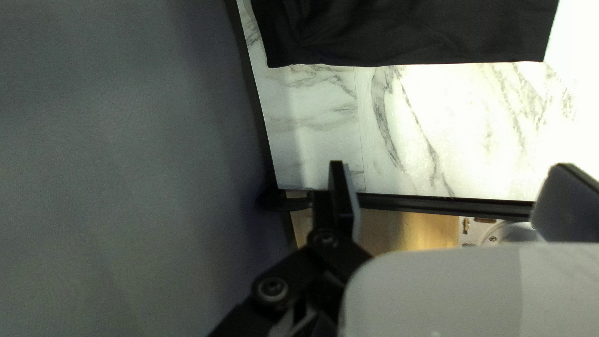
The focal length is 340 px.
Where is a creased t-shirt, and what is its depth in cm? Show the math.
Pixel: (360, 33)
Edges: (261, 33), (549, 33)
Size in the image = 549 - 261 = 288 px
Real size ~ 34.0 cm
Distance from the camera = focal length * real size / size in the image = 340 * 34.0 / 288 = 40.1 cm
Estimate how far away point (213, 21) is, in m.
0.462
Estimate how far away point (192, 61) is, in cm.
43.1
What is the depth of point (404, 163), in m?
0.491
